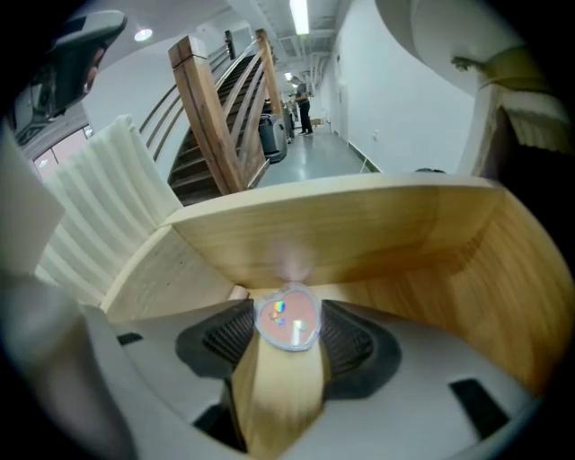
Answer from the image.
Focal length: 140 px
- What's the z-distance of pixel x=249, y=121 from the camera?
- 122.5 cm from the camera.
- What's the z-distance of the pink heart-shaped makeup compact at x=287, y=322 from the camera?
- 9.3 cm from the camera.
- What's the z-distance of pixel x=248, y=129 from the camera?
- 123.8 cm from the camera.
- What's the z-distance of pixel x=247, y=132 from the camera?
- 122.9 cm from the camera.
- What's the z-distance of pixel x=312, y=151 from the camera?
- 215.8 cm from the camera.
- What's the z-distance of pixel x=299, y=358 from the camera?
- 7.8 cm from the camera.
